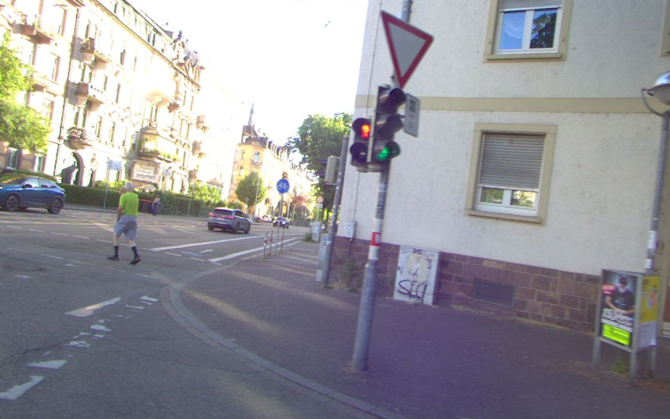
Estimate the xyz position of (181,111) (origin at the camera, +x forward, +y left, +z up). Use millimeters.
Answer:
(60904, 19594, 12004)

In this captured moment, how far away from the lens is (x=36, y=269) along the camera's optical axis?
850 centimetres

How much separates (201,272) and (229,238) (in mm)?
13744

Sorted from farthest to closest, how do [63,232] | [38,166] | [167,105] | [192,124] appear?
[192,124] → [167,105] → [38,166] → [63,232]

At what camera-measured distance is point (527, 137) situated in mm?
8891

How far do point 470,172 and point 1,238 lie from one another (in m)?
11.1

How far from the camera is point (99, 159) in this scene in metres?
45.5

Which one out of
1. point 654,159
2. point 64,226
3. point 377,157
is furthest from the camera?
point 64,226

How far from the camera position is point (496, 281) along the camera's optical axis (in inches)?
345

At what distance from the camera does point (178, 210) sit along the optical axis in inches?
1962

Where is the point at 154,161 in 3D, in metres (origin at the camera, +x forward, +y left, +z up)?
(51.85, 19.62, 4.98)

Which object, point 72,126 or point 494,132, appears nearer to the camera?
point 494,132

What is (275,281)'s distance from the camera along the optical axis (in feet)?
35.6

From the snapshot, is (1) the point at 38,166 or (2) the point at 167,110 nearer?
(1) the point at 38,166

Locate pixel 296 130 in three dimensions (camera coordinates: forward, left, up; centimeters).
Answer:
(4835, 394, 782)

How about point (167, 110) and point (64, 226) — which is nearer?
point (64, 226)

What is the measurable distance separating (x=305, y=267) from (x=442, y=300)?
6.32 meters

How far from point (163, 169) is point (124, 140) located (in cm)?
549

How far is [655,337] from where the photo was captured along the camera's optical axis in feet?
18.3

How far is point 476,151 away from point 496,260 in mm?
2110

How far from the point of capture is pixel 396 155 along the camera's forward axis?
16.5 ft

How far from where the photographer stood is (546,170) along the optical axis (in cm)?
853

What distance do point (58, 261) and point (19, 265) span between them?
41.9 inches
